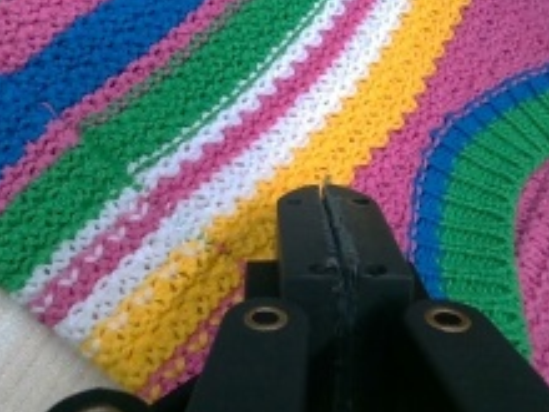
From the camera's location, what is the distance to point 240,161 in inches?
4.60

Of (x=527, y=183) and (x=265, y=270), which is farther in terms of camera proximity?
(x=527, y=183)

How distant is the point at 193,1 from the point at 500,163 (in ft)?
0.271

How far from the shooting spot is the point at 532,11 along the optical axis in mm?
148

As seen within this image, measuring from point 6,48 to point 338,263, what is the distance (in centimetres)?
8.6

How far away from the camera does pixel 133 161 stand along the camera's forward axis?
0.368 ft

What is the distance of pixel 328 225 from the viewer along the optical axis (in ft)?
0.282

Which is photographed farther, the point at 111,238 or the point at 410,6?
the point at 410,6

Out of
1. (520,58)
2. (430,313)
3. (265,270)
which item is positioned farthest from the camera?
(520,58)

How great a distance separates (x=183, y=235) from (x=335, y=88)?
0.169 ft

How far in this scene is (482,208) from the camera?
12.1 cm

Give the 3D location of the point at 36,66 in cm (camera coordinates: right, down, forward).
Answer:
(-5.1, -3.0, 11.4)

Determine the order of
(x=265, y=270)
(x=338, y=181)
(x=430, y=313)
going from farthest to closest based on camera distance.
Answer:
(x=338, y=181) → (x=265, y=270) → (x=430, y=313)

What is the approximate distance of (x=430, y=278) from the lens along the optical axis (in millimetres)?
113

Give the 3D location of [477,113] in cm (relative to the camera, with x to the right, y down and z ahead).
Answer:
(5.0, -2.3, 13.3)

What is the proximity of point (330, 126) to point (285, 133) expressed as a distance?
0.036 ft

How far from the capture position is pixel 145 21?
4.86 inches

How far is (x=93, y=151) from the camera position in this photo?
111mm

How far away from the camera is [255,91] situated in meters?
0.125

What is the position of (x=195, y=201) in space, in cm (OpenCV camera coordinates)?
(-1.6, -0.1, 11.2)

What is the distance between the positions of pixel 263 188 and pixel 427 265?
38 mm

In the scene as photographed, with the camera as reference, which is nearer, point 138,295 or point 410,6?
point 138,295
